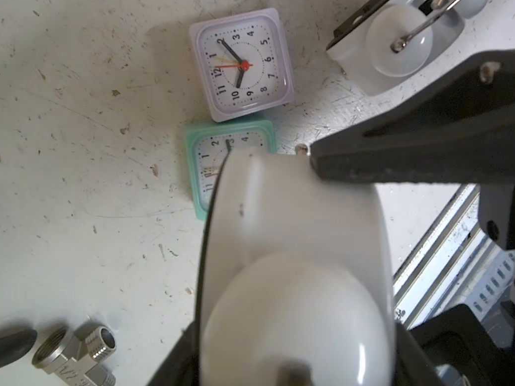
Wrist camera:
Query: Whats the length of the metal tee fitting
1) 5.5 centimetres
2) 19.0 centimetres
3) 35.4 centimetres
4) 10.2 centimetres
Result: 1
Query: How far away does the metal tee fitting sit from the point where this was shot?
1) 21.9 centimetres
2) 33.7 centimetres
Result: 1
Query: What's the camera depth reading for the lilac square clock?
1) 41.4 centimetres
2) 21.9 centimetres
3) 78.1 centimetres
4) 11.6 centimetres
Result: 2
